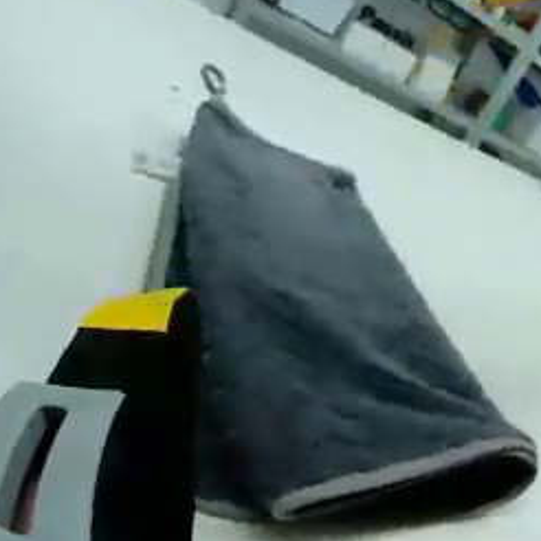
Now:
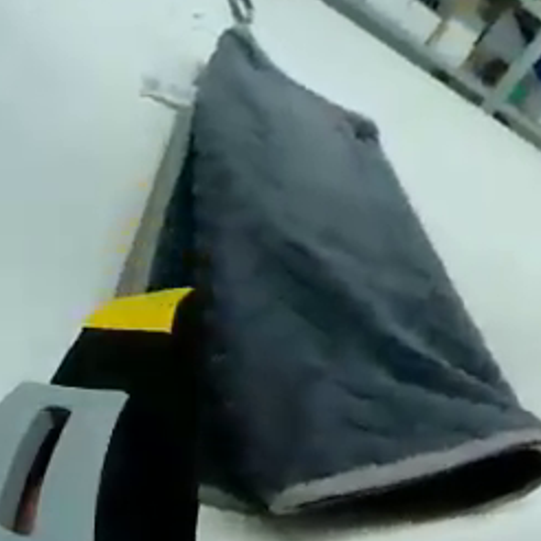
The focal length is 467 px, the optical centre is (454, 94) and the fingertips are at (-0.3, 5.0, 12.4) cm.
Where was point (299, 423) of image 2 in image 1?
[292, 441]
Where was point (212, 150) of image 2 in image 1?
[197, 215]
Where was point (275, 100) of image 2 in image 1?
[254, 163]
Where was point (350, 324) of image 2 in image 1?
[334, 357]
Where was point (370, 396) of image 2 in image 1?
[355, 416]
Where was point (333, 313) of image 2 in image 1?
[317, 349]
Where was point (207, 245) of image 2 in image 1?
[202, 298]
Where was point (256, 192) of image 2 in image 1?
[239, 247]
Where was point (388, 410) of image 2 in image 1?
[370, 426]
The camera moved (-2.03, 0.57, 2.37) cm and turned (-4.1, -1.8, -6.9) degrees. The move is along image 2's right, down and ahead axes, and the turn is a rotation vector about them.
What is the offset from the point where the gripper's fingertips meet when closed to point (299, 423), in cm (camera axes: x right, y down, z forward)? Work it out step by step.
In image 1: (292, 441)
Lens distortion: too large to triangulate
Depth by eye: about 10.9 cm
Right of the camera: about -4.7 cm
Down from the camera: about 9.9 cm
Offset = (right, down, depth) - fingertips = (-4.7, 9.9, 10.9) - (-0.3, 5.0, 12.4) = (-4.4, 4.9, -1.5) cm
Between the fingers? no
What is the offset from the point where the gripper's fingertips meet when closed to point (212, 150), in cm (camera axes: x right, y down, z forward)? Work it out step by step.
In image 1: (197, 215)
Lens distortion: too large to triangulate
Depth by eye: about 21.3 cm
Right of the camera: about -12.3 cm
Down from the camera: about 2.9 cm
Offset = (right, down, depth) - fingertips = (-12.3, 2.9, 21.3) - (-0.3, 5.0, 12.4) = (-12.0, -2.1, 8.9) cm
Between the fingers? no
